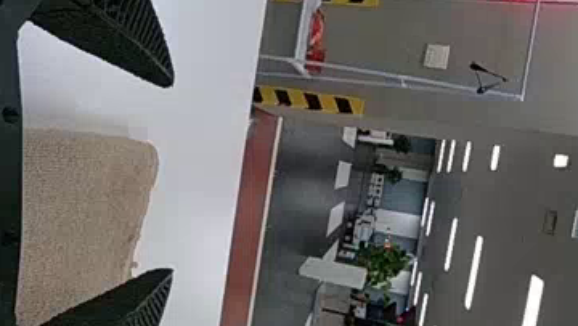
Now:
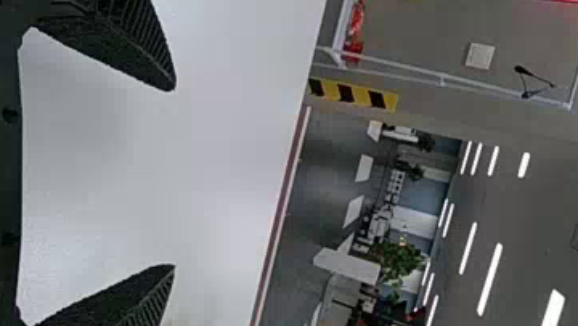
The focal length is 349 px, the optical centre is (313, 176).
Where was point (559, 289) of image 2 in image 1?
[538, 274]
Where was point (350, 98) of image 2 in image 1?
[318, 106]
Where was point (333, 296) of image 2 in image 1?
[323, 305]
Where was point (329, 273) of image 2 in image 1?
[318, 282]
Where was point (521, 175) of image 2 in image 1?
[493, 168]
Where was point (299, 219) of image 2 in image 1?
[281, 230]
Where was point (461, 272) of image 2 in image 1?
[446, 268]
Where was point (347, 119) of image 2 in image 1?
[320, 127]
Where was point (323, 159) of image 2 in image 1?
[300, 169]
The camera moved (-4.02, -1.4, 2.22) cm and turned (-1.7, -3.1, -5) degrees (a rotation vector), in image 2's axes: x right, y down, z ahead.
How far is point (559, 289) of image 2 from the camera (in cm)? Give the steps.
Match in image 1: (538, 274)
Lens distortion: small
With the camera's turn undone = (538, 274) rotated by (1.7, 3.1, 5) degrees = (554, 287)
Disparity in x = 554 - 559 = -5 px, too small to triangulate
Depth by eye ≈ 347.4 cm
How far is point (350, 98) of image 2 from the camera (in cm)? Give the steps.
Match in image 1: (318, 106)
Lens distortion: small
With the camera's turn undone = (318, 106) rotated by (1.7, 3.1, 5) degrees = (344, 97)
Disparity in x = 344 - 350 = -6 px, too small to triangulate
Depth by eye ≈ 205.3 cm
